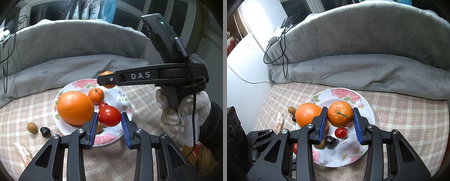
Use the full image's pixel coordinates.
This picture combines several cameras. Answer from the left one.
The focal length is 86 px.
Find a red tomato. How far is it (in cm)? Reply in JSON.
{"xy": [109, 115], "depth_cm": 10.6}
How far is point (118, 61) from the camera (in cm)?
31.5
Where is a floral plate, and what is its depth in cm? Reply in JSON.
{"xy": [125, 97], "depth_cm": 22.1}
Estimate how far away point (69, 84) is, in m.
0.21
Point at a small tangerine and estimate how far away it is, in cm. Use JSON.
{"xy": [96, 96], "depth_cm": 20.1}
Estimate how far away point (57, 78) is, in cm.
21.6
